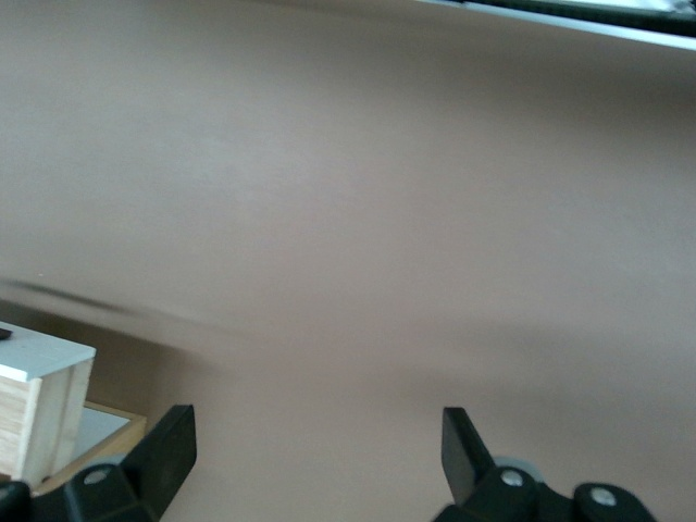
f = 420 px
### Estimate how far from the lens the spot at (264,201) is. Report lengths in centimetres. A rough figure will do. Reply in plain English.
Measured from the camera, the spot at (264,201) is 50 centimetres away.

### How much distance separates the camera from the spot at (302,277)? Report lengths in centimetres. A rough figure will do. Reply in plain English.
The spot at (302,277) appears at a camera distance of 50 centimetres.

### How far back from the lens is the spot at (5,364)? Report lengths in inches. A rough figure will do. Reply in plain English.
In this image, the depth of the spot at (5,364) is roughly 14 inches.

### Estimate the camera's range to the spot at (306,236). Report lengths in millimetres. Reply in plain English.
From the viewpoint of this photo, the spot at (306,236) is 497 millimetres away.

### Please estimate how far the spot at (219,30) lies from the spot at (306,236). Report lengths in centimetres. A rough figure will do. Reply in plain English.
As the crow flies, the spot at (219,30) to the spot at (306,236) is 26 centimetres.

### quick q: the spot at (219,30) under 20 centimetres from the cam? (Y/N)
N

